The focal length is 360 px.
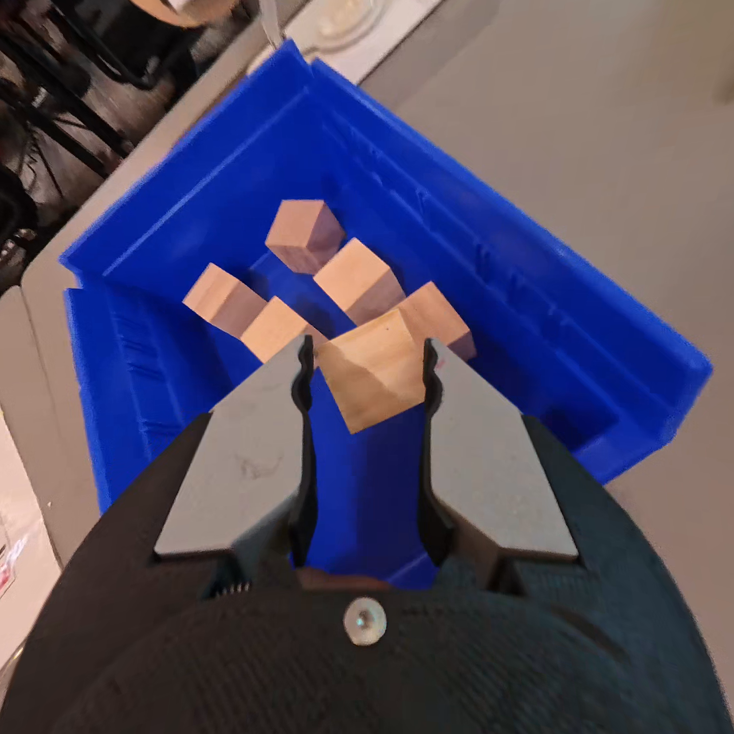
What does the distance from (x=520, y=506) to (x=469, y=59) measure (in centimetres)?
37.4

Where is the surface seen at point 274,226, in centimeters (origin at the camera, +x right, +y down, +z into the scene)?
(-6.8, -10.4, 26.7)

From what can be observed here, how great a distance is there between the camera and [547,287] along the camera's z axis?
136mm

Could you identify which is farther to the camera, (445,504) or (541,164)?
(541,164)

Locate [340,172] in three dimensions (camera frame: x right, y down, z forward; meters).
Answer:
(-0.021, -0.159, 0.295)

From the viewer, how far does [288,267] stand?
292mm

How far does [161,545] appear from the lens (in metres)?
0.062

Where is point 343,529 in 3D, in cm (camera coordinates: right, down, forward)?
(-1.4, 10.1, 21.9)

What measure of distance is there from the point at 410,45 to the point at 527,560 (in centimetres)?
43.3

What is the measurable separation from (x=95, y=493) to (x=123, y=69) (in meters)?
1.825

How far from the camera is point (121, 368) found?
22.3 centimetres

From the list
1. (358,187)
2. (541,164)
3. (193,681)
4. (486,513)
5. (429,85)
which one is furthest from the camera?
(429,85)

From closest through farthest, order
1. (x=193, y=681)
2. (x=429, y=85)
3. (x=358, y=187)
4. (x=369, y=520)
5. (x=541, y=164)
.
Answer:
(x=193, y=681) → (x=369, y=520) → (x=541, y=164) → (x=358, y=187) → (x=429, y=85)

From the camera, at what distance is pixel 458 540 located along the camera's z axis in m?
0.068

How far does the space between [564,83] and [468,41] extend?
0.105 m

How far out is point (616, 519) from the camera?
67 mm

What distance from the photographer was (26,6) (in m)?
1.278

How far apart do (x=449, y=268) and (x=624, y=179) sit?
0.127 meters

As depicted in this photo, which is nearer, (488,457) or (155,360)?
(488,457)

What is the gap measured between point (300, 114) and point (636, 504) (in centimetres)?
31.2

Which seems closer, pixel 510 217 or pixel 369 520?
pixel 510 217

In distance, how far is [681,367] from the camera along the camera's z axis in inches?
3.95

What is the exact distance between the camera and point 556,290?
0.434 feet
